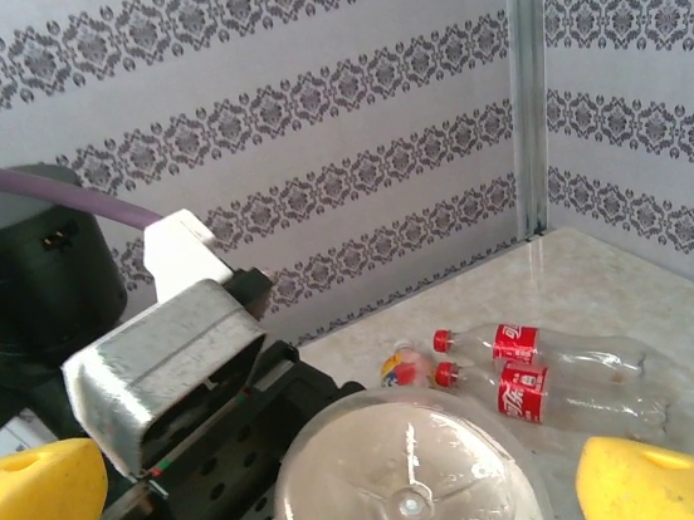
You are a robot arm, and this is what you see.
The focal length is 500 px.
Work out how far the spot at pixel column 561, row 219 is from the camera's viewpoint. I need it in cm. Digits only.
89.4
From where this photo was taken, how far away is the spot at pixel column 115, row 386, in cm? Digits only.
10.6
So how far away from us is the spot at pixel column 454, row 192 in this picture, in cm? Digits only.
86.0
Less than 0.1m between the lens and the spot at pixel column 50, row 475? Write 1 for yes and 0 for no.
1
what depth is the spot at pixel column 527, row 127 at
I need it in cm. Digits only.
84.7
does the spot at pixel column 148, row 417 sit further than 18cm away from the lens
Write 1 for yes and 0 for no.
0
